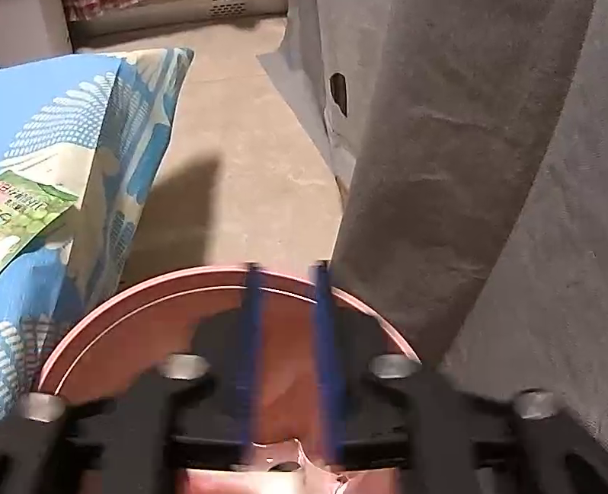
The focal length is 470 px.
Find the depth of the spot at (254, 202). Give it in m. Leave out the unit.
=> 0.765
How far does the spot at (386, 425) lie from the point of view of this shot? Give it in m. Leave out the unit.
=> 0.075
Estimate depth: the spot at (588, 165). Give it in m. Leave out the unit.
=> 0.186
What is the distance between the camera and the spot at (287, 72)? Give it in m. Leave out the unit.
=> 1.006
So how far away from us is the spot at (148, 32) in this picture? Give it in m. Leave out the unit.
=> 1.194
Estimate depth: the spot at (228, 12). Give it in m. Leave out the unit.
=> 1.209
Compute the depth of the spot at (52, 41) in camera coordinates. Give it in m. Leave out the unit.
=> 0.941
